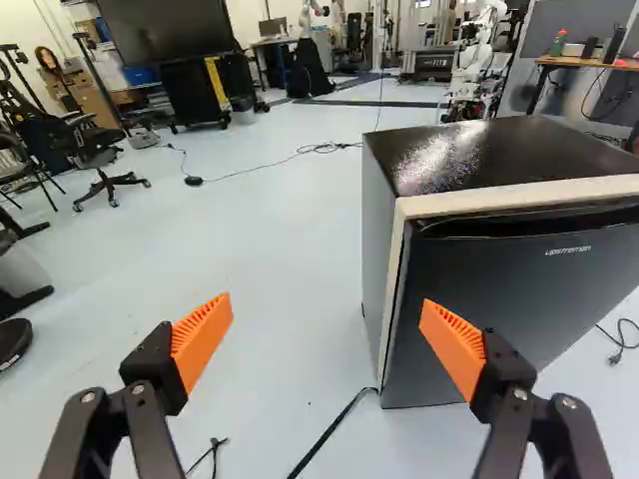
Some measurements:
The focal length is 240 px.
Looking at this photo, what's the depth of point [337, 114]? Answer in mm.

3940 millimeters

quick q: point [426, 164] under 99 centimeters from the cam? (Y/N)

Y

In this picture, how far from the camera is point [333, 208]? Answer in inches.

72.5 inches

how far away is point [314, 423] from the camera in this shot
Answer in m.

0.823 meters

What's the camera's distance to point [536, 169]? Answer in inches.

15.8 inches

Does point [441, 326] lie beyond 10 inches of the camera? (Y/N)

N

